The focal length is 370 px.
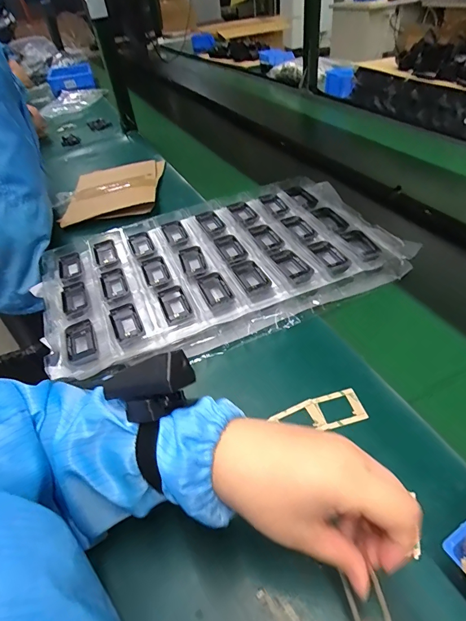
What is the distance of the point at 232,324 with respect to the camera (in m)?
0.499

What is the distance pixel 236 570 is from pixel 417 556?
0.489 ft

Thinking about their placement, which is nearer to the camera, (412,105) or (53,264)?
(53,264)

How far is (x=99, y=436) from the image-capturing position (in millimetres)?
283

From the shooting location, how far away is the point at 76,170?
107.6cm

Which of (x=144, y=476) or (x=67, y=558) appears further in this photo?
(x=144, y=476)

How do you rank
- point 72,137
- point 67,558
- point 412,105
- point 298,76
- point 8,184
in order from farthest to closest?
point 298,76
point 72,137
point 412,105
point 8,184
point 67,558

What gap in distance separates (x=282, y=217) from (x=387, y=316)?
244 mm

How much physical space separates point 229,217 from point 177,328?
26.3cm

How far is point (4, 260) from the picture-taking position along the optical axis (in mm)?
684

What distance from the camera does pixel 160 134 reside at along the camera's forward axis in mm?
1208

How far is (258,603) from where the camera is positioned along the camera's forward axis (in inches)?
11.76

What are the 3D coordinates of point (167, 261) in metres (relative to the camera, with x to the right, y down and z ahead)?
(-0.106, -0.081, 0.609)

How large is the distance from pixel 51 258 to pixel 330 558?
1.974 feet

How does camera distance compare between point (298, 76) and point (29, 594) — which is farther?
point (298, 76)

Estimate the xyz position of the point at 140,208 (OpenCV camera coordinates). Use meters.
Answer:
(-0.194, -0.214, 0.779)

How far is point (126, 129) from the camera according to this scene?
1.092m

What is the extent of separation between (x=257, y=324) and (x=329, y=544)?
300 mm

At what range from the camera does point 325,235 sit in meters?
0.595

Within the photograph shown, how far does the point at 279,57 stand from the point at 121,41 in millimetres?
1035

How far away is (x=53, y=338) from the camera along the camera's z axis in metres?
0.506

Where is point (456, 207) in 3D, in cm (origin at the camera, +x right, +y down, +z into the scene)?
(58.2, -26.9, 97.1)

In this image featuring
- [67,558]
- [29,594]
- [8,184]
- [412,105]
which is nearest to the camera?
[29,594]
